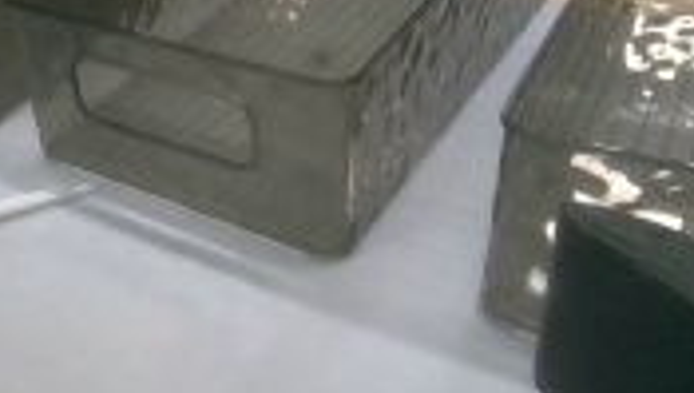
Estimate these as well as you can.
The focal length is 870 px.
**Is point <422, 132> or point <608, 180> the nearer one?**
point <608, 180>

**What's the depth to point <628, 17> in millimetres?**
471

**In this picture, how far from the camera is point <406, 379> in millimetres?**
283

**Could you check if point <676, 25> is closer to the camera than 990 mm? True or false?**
True

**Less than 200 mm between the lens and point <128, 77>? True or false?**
False

